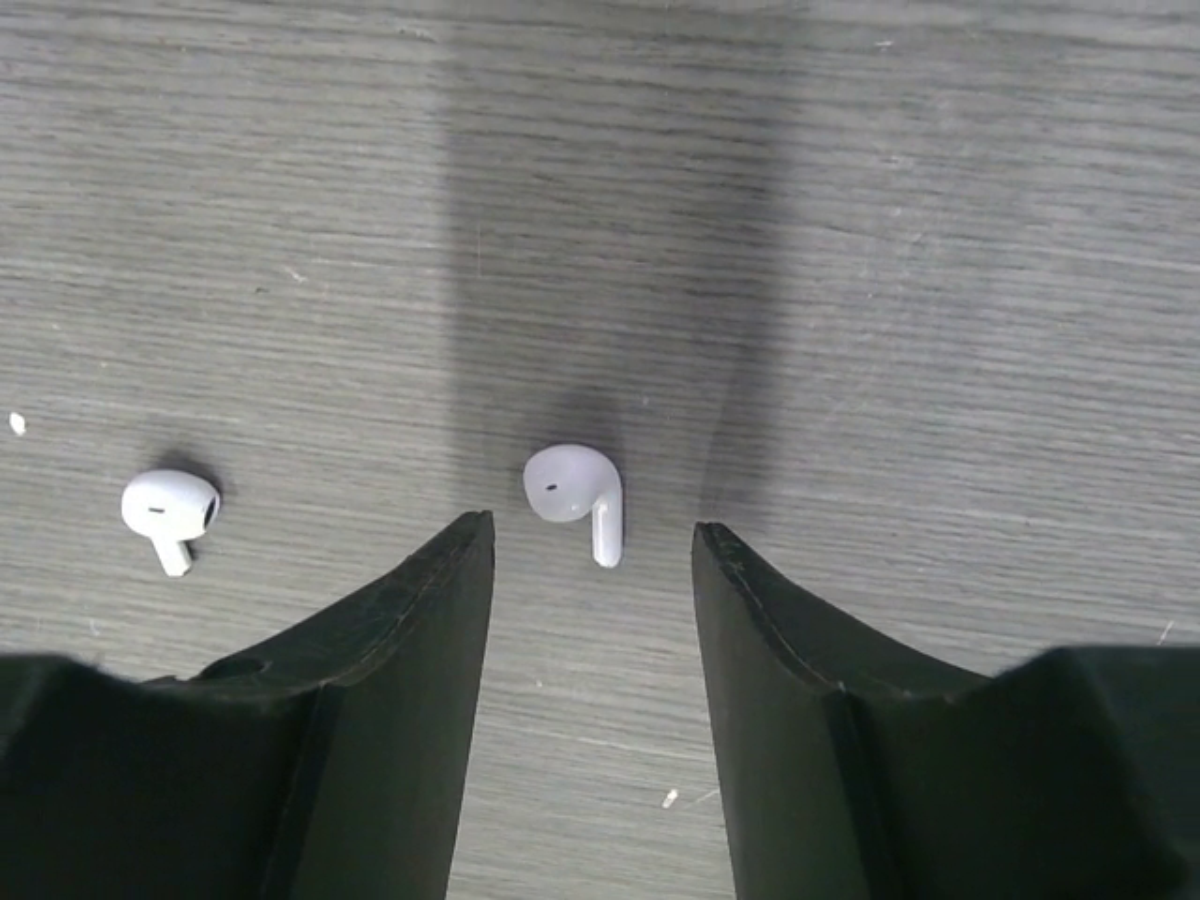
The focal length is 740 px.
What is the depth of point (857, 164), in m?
0.118
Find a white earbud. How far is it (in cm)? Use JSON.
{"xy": [572, 482], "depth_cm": 14.4}
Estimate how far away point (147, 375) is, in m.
0.152
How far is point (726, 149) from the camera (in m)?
0.119
